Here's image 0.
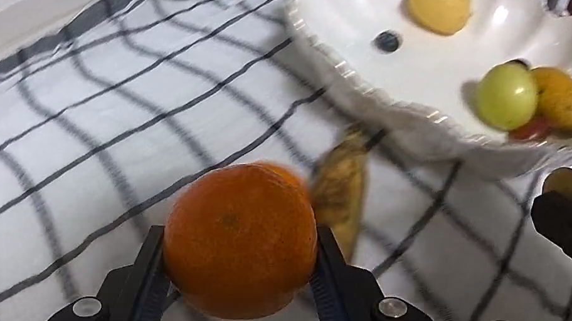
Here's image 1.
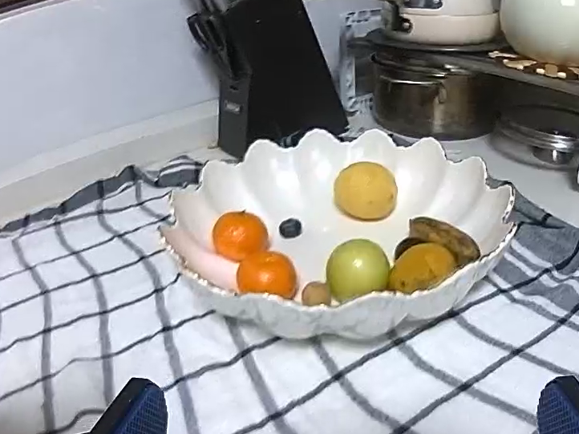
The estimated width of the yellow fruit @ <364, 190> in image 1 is 6.0 cm.
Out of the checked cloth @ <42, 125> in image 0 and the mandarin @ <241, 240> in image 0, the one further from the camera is the checked cloth.
